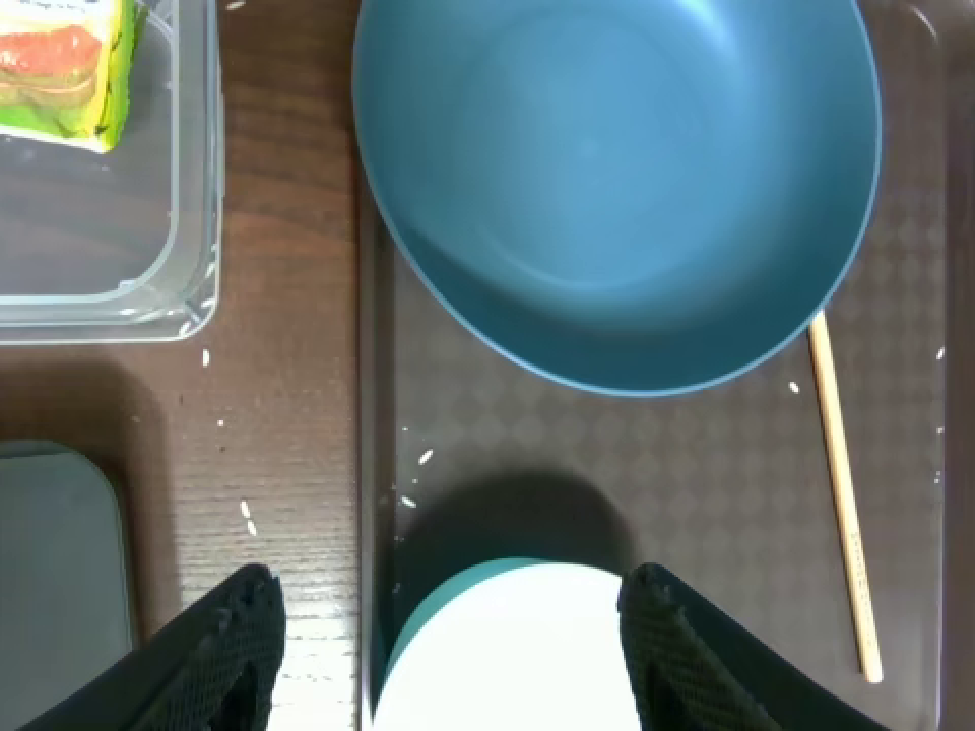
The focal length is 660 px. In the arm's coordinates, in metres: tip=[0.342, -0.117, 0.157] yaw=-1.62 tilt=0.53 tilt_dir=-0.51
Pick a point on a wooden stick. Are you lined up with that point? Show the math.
Wooden stick: at (837, 459)
Where the gripper would land: (335, 458)
Error right in the image ≈ 0.228 m
Error up in the image ≈ -0.004 m
Image right, in the arm's axes = (cos(yaw), sin(yaw)) = (cos(-1.62), sin(-1.62)) = (-0.049, -0.999)
Image up, in the arm's axes = (-sin(yaw), cos(yaw)) = (0.999, -0.049)
Move = error right × image right + error up × image up = 0.228 × (-0.049, -0.999) + (-0.004) × (0.999, -0.049) = (-0.015, -0.228) m
Target = tip + move = (0.342, -0.117) + (-0.015, -0.228) = (0.327, -0.345) m
Length of the move = √((-0.015)² + (-0.228)²) = 0.228 m
Lined up (within 0.02 m)? 0.228 ≥ 0.02, so no
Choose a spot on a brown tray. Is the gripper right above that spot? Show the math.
Brown tray: at (571, 476)
Where the gripper would land: (335, 458)
Error right in the image ≈ 0.098 m
Error up in the image ≈ -0.008 m
Image right, in the arm's axes = (cos(yaw), sin(yaw)) = (cos(-1.62), sin(-1.62)) = (-0.049, -0.999)
Image up, in the arm's axes = (-sin(yaw), cos(yaw)) = (0.999, -0.049)
Move = error right × image right + error up × image up = 0.098 × (-0.049, -0.999) + (-0.008) × (0.999, -0.049) = (-0.013, -0.098) m
Target = tip + move = (0.342, -0.117) + (-0.013, -0.098) = (0.329, -0.215) m
Length of the move = √((-0.013)² + (-0.098)²) = 0.099 m
Lined up (within 0.02 m)? 0.099 ≥ 0.02, so no
